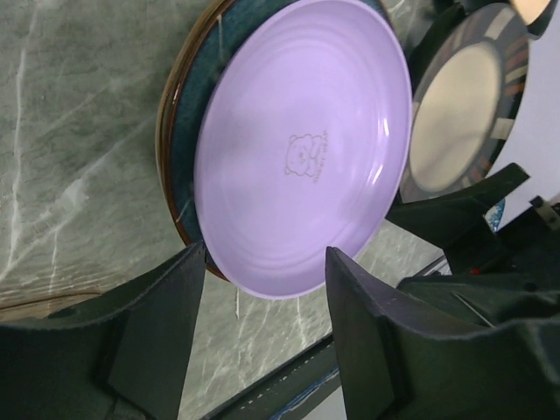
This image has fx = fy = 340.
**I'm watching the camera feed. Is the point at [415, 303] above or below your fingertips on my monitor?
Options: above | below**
below

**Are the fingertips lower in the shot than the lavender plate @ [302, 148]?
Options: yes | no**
yes

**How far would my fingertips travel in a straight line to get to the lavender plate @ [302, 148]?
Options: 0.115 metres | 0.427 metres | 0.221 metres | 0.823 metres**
0.115 metres

